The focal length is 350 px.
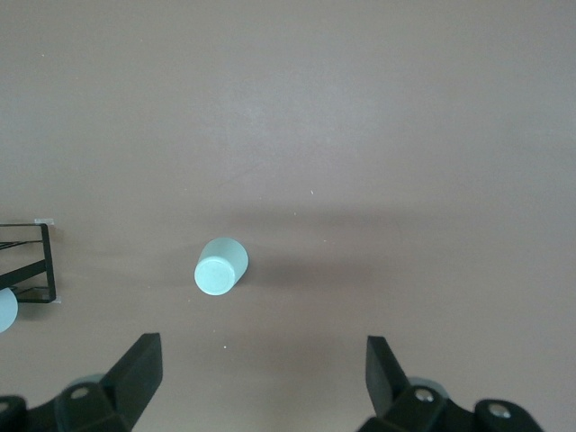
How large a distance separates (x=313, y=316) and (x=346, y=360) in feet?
0.321

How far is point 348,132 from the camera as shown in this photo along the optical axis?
1.729 feet

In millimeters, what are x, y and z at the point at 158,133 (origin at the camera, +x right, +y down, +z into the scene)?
(-202, -129, 533)

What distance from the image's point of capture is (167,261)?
0.566m

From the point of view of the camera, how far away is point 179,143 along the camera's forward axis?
1.755 ft

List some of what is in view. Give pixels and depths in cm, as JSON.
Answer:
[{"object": "rack", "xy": [39, 265], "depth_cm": 55.0}, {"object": "pale sage green cup", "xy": [219, 267], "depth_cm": 47.7}]

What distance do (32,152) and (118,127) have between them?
14.5cm

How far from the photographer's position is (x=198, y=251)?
56.2 centimetres

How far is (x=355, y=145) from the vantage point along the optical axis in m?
0.530

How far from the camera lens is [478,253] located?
0.553 metres

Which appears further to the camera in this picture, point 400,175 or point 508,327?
point 508,327

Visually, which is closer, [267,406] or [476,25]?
[476,25]

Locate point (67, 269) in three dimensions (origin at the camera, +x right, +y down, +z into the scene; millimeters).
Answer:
(-368, 86, 571)

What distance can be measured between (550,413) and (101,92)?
907mm

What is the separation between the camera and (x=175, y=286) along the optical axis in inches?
22.54

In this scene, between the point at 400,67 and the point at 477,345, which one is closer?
the point at 400,67

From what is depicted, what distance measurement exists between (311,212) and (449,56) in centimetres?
30.7

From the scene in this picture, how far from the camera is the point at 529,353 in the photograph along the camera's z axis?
579mm
